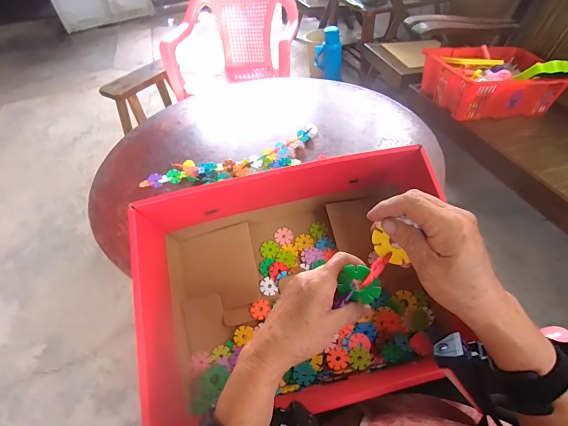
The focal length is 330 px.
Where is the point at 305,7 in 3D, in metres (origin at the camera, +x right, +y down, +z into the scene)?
(0.151, -1.346, 2.191)

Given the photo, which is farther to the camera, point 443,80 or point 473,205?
point 473,205

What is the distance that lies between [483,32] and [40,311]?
204.1cm

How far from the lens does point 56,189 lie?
5.165 feet

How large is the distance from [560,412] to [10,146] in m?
2.361

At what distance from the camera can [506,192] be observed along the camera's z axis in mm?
1235

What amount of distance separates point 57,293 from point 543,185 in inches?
62.26

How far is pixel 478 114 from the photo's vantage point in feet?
3.742

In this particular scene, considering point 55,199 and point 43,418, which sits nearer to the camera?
point 43,418

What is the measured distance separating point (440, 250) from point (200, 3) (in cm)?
154.3

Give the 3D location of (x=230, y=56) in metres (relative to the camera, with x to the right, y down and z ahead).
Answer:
(-0.236, -0.709, 1.529)

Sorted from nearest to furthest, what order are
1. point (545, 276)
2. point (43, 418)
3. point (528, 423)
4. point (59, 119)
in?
point (528, 423) → point (43, 418) → point (545, 276) → point (59, 119)

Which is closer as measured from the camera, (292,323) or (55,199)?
(292,323)

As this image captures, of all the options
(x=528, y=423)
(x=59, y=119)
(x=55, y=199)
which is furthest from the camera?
(x=59, y=119)

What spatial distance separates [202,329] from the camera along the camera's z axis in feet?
1.725

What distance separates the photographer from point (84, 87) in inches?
87.45

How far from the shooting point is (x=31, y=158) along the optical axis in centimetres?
181.5

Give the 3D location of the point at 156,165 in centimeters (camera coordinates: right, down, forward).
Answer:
(-29.4, -11.0, 80.2)

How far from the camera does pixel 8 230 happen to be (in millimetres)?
1433

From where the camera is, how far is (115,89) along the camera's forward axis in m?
1.424

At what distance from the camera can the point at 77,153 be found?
69.61 inches

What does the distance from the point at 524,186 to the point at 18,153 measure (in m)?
2.288

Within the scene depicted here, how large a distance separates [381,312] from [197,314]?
290mm
